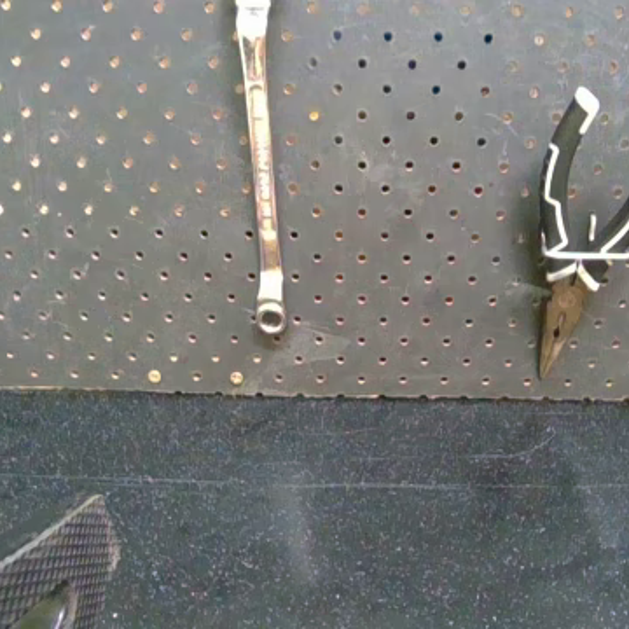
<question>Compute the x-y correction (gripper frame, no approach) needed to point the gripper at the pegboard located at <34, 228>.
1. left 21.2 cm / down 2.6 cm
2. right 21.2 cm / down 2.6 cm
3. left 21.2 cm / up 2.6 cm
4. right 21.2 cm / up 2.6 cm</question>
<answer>1</answer>
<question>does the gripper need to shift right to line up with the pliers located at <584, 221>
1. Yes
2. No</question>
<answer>1</answer>
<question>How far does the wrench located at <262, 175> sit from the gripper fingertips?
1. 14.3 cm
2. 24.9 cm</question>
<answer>2</answer>
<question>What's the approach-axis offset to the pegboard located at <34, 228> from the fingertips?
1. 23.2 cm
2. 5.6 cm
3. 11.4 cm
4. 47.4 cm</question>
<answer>1</answer>
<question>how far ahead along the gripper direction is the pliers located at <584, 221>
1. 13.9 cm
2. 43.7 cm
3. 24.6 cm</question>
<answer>3</answer>
